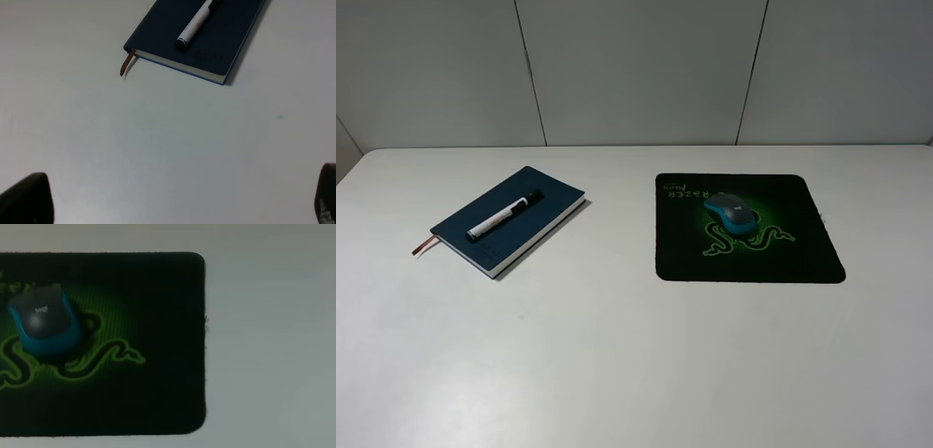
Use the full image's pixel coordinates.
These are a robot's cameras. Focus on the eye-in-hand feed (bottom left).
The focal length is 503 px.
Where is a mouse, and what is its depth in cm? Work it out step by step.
Location: (44, 321)
Edge pixels: (31, 289), (60, 354)
Span in pixels = sqrt((60 - 31)^2 + (354 - 289)^2) = 71 px
Physical span ≈ 6.4 cm
Depth = focal length * physical span / span in pixels = 503 * 6.4 / 71 = 45.3 cm
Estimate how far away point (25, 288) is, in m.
0.541
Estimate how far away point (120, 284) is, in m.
0.544
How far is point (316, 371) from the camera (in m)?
0.468
